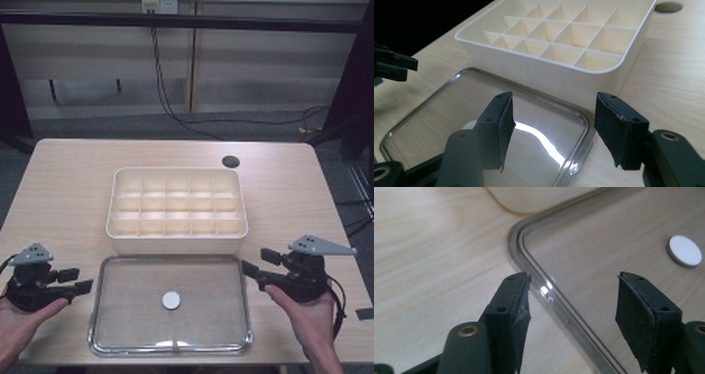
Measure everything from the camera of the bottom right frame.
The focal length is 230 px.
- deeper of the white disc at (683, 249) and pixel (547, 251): white disc at (683, 249)
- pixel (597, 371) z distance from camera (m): 0.15
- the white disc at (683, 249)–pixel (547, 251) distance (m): 0.14
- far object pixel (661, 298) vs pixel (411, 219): pixel (411, 219)
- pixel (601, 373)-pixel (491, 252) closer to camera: pixel (601, 373)
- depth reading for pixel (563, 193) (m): 0.21
